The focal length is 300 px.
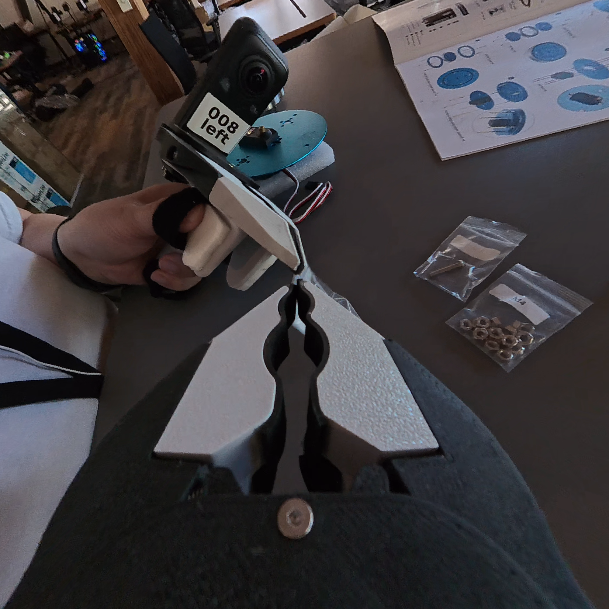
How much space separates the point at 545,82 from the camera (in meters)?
0.280

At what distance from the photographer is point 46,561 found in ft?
0.154

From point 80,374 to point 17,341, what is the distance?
43 mm

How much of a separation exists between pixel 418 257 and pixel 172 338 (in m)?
0.194

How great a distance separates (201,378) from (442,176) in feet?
0.829

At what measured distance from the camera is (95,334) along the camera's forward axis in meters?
0.250

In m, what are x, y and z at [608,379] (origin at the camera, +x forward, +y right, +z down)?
(0.143, 0.145, 0.036)

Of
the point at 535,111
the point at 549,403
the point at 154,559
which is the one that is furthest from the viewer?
the point at 535,111

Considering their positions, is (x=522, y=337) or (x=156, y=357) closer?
(x=522, y=337)

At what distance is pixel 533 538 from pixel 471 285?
0.521ft

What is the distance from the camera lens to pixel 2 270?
8.24 inches

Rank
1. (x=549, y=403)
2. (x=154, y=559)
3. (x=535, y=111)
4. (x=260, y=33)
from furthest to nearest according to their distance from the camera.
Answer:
(x=535, y=111) → (x=260, y=33) → (x=549, y=403) → (x=154, y=559)

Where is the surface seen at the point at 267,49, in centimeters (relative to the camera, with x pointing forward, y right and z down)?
(20.0, -2.5, -16.8)

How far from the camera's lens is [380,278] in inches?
8.25

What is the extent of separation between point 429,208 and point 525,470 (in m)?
0.180

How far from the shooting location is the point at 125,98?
4784 mm

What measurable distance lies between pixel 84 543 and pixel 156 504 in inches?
0.46

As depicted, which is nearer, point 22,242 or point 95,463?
point 95,463

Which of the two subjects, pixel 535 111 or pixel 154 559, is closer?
pixel 154 559

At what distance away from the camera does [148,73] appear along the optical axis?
2836 millimetres

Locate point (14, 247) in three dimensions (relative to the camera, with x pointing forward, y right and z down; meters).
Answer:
(0.229, -0.226, -0.044)

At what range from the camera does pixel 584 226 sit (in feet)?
0.626

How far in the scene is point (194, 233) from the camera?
0.587 ft
